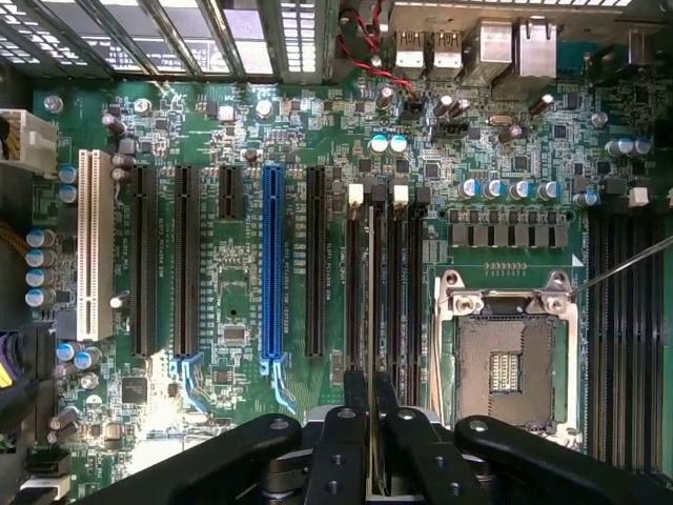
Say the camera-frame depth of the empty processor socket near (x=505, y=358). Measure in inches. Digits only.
8.2

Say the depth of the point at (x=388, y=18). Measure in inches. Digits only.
7.0

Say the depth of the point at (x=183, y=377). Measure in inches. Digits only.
7.3

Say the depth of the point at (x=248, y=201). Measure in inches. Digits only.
8.0

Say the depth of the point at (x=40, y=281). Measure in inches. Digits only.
7.4

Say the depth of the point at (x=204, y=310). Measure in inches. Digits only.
8.0

